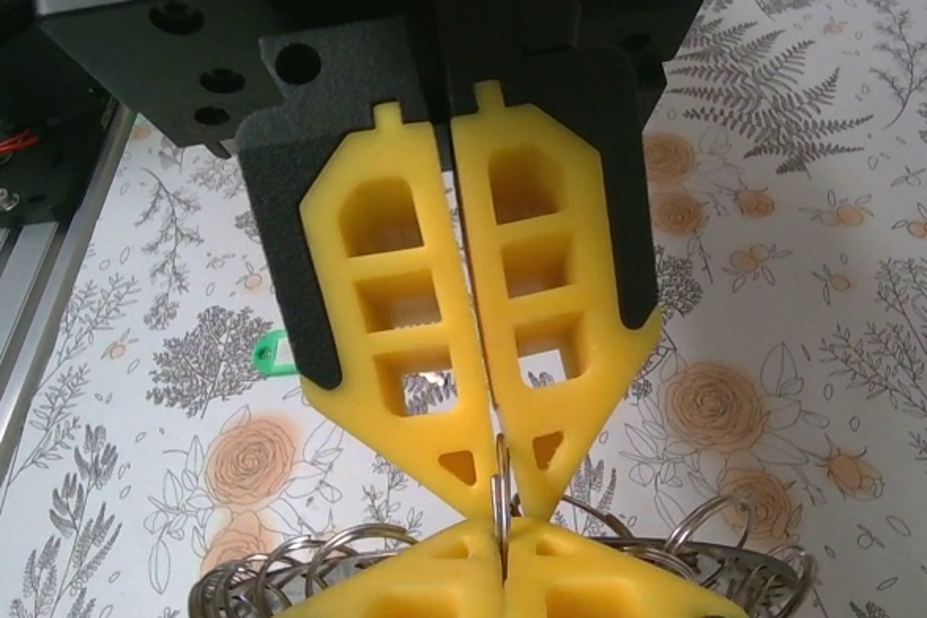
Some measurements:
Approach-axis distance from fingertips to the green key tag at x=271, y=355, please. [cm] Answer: 18.2 cm
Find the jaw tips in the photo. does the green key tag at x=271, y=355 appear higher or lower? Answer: Higher
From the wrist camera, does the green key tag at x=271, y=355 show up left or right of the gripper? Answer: Left
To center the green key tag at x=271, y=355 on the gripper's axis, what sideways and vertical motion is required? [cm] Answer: Left 10.3 cm / down 6.6 cm
